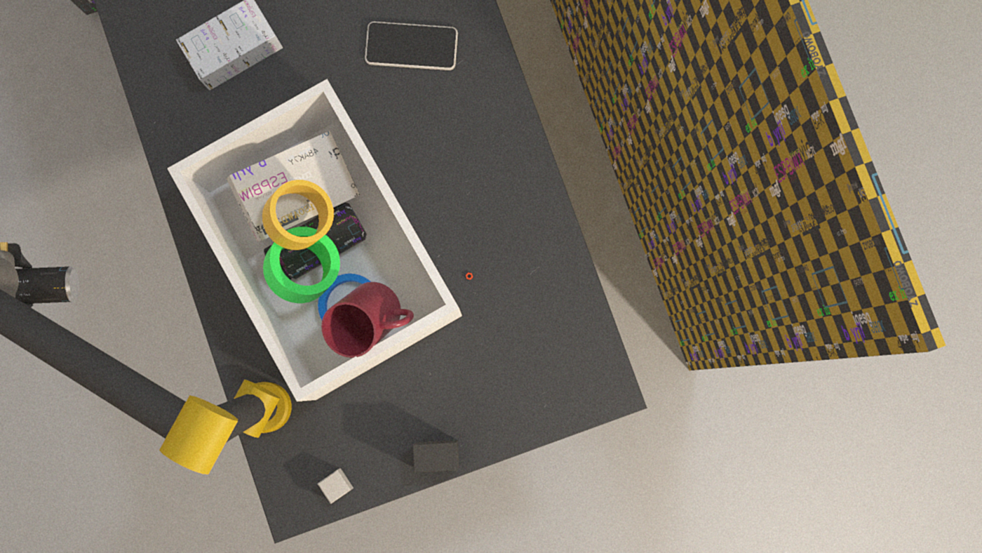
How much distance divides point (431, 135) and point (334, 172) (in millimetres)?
184

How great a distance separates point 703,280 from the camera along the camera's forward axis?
2.097 meters

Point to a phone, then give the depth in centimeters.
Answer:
[411,45], 173.8 centimeters

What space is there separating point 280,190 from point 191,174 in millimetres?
153

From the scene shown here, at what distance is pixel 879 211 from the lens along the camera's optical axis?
1183mm

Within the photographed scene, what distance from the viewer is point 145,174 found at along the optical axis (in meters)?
2.616

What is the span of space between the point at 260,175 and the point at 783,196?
2.438 feet

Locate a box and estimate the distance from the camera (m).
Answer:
(229,43), 1.683 m

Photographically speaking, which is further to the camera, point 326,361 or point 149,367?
point 149,367

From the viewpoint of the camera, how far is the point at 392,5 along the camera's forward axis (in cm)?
175.3

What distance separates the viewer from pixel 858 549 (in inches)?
99.62

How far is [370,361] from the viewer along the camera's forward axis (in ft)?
5.167

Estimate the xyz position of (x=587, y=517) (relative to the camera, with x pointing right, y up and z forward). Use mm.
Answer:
(224, -560, 2537)

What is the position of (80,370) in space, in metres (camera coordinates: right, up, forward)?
(-0.453, -0.103, 1.204)

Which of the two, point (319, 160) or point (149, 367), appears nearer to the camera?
point (319, 160)

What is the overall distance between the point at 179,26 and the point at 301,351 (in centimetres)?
55.8

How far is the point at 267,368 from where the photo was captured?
1695 millimetres

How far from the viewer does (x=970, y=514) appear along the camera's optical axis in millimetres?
2538

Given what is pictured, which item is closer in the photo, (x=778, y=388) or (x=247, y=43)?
(x=247, y=43)
